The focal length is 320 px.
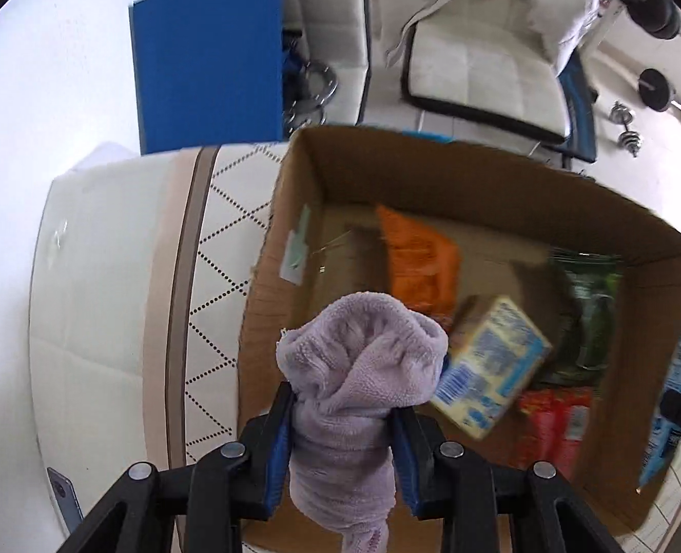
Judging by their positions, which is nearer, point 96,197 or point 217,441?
point 217,441

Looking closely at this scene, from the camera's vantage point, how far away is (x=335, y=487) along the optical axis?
3.52 inches

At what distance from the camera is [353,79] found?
2.053 feet

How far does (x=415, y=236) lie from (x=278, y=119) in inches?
18.95

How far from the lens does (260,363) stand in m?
0.173

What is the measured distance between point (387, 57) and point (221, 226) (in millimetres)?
998

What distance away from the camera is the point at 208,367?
26.2 cm

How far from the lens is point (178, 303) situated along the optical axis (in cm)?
27.3

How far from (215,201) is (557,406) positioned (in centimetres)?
35.6

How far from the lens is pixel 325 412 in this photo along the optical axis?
90 millimetres

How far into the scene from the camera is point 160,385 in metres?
0.265

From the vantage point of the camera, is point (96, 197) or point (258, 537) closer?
point (258, 537)

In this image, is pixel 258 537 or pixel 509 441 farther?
pixel 509 441

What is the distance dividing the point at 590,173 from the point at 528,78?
0.658 m

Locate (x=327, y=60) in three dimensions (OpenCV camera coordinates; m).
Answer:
(-0.030, -0.516, 0.615)

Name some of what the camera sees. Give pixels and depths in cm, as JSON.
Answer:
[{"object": "open cardboard box", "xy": [264, 317], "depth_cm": 17.0}, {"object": "blue board", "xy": [208, 56], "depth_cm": 44.9}, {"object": "bunched lilac towel", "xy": [357, 363], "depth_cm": 9.1}]

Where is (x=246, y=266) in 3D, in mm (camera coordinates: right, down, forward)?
(-84, -10, 270)

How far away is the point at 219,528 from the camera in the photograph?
44 mm
